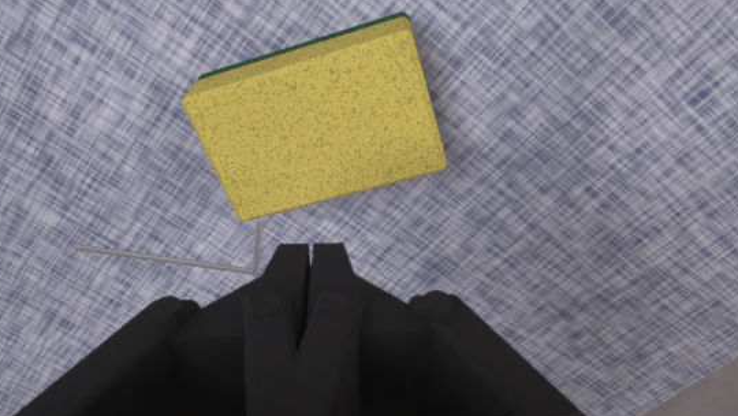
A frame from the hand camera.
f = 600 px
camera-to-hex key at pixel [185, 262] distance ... 279 mm
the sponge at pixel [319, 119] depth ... 214 mm
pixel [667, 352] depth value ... 311 mm
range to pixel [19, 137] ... 248 mm
